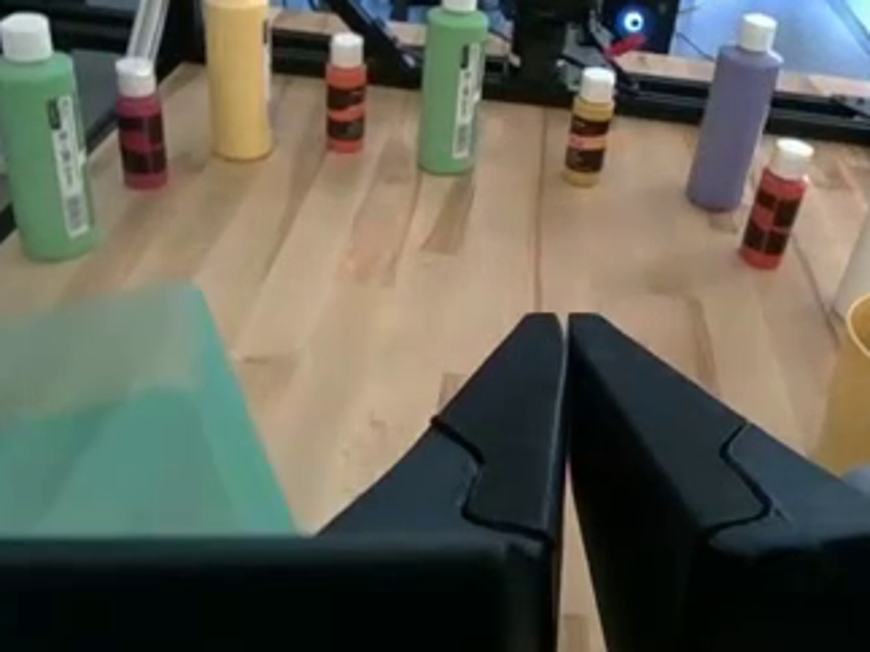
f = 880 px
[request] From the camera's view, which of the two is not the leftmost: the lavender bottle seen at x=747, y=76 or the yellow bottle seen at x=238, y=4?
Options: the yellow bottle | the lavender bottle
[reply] the lavender bottle
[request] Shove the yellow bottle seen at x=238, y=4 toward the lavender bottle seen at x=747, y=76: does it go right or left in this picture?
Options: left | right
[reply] right
